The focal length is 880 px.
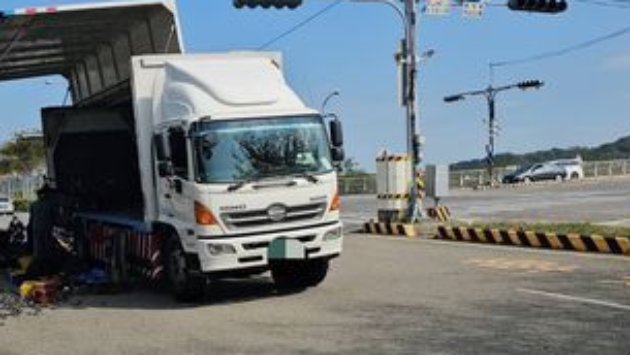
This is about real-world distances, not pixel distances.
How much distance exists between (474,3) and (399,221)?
5.90 m

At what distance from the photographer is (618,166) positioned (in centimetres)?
6981

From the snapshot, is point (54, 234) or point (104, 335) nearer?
point (104, 335)

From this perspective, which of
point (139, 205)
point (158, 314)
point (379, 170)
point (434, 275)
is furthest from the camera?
point (379, 170)

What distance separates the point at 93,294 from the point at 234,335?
473 centimetres

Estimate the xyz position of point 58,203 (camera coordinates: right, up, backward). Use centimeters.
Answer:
(-471, -47, -1589)

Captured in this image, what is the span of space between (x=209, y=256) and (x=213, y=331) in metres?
1.65

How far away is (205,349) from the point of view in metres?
8.71

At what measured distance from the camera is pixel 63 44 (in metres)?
15.9

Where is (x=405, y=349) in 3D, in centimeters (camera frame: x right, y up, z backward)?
(85, -162, -828)

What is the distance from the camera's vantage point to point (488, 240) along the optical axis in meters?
18.9

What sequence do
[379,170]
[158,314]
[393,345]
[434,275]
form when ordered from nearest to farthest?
1. [393,345]
2. [158,314]
3. [434,275]
4. [379,170]

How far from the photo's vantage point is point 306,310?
424 inches

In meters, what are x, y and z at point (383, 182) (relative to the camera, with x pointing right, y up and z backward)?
(1.80, -0.15, -23.75)

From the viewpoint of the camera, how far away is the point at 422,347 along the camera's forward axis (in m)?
8.34

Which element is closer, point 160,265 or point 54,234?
point 160,265

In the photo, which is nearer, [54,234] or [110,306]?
[110,306]

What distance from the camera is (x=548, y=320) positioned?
9.45 m

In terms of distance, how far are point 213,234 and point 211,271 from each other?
48cm

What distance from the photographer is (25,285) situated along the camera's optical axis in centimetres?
1303

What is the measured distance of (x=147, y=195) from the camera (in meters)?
12.6

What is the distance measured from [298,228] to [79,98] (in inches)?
343

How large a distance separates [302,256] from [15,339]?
3835 millimetres
